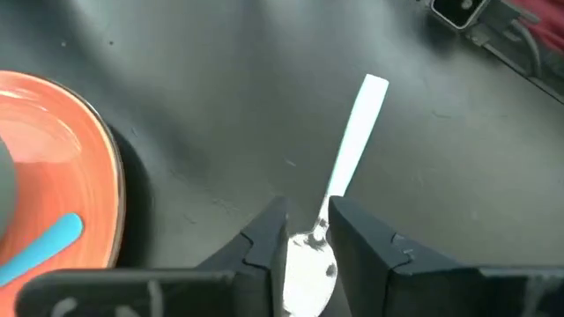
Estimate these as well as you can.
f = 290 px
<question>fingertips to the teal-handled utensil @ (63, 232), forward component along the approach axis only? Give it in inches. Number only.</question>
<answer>2.2</answer>
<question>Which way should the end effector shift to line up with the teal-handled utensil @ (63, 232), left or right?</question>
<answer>left</answer>
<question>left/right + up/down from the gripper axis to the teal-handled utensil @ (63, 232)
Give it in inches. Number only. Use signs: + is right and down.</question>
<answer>[-6.0, 1.9]</answer>
